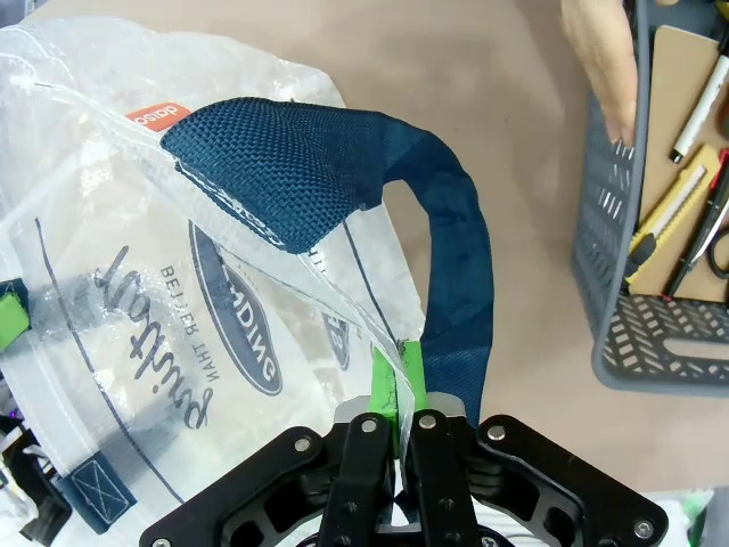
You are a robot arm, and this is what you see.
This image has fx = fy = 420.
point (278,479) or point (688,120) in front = point (278,479)
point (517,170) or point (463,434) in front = point (463,434)
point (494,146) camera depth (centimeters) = 28.9
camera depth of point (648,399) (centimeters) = 29.3
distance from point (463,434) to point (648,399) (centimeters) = 30.2
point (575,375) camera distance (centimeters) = 31.4
